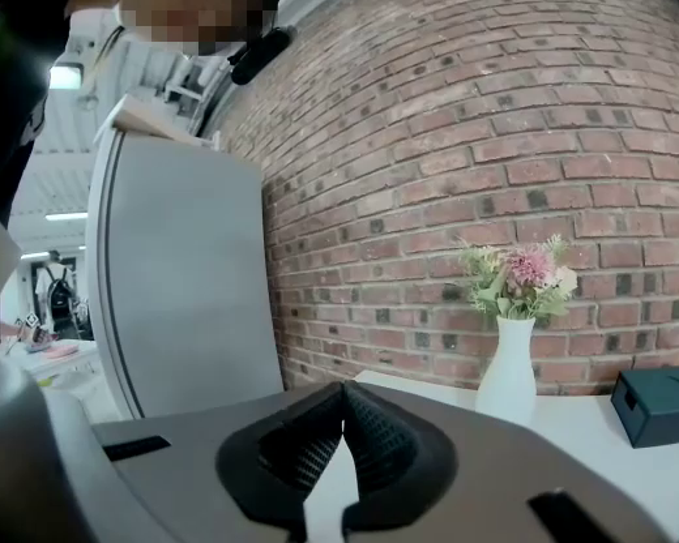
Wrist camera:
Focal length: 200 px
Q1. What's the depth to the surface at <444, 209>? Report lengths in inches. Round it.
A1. The camera sees the surface at <444, 209> at a depth of 16 in.

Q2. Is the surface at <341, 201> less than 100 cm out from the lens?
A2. Yes

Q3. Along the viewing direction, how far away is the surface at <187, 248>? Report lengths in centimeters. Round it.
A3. The surface at <187, 248> lies at roughly 51 cm from the camera.

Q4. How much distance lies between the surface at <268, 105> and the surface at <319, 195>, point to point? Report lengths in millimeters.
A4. Going straight from the surface at <268, 105> to the surface at <319, 195> covers 705 mm.

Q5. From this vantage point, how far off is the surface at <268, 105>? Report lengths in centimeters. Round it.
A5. The depth of the surface at <268, 105> is 83 cm.

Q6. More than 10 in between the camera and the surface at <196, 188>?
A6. Yes

